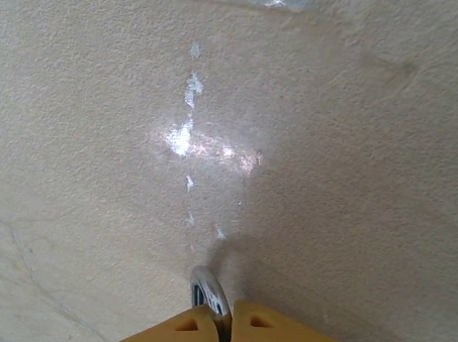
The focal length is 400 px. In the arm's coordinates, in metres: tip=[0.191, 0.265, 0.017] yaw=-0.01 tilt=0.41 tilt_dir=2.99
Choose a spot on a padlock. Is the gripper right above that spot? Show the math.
Padlock: pixel (207, 292)
Where the gripper would land: (241, 301)
Gap right in the image ≈ -0.005 m
Gap up in the image ≈ 0.007 m
Image right, in the arm's axes = (cos(yaw), sin(yaw)) = (cos(-0.01), sin(-0.01)) = (1.000, -0.010)
Image up, in the arm's axes = (-sin(yaw), cos(yaw)) = (0.010, 1.000)
Move = gap right * image right + gap up * image up = -0.005 * (1.000, -0.010) + 0.007 * (0.010, 1.000) = (-0.005, 0.007) m
Target = tip + move = (0.191, 0.265) + (-0.005, 0.007) = (0.186, 0.272) m
Distance to move = sqrt((-0.005)^2 + 0.007^2) = 0.009 m
Lined up (within 0.02 m)? 0.009 < 0.02, so yes
